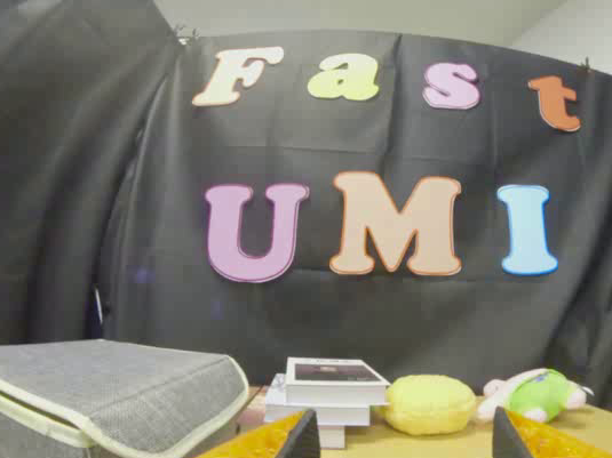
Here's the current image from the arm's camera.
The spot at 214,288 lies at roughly 43.6 inches from the camera.
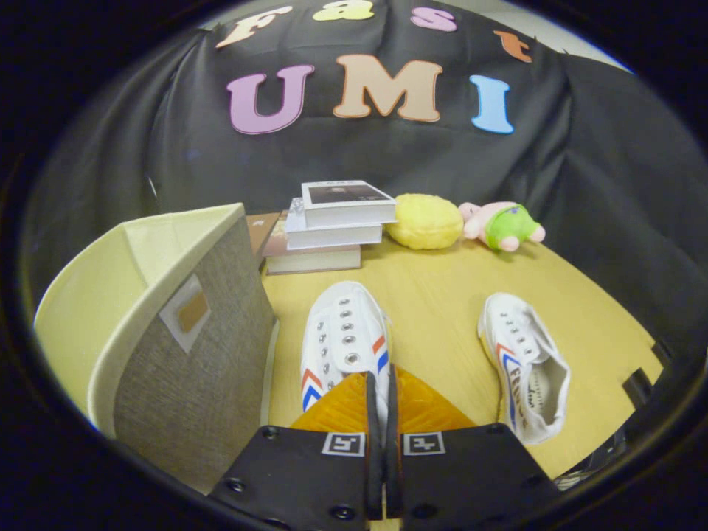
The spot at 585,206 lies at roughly 26.1 inches from the camera.
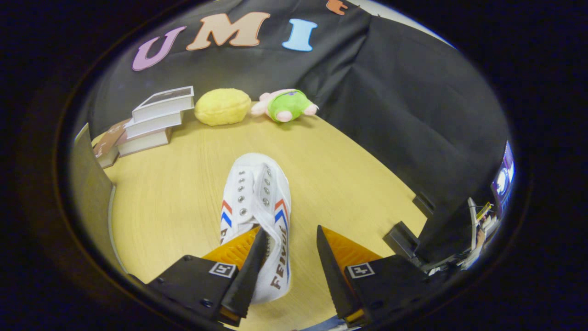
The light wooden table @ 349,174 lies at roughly 12.9 inches from the camera.
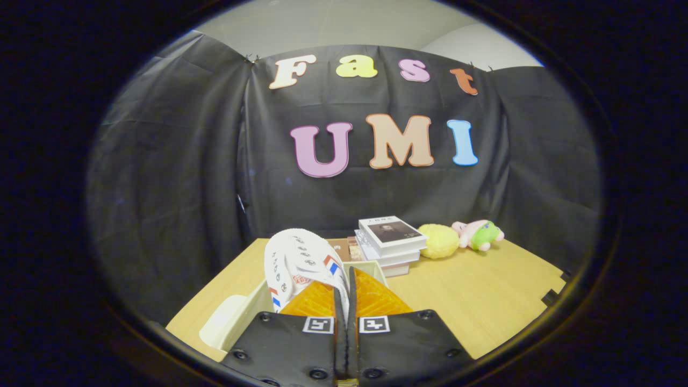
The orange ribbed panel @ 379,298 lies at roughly 3.5 inches from the camera.
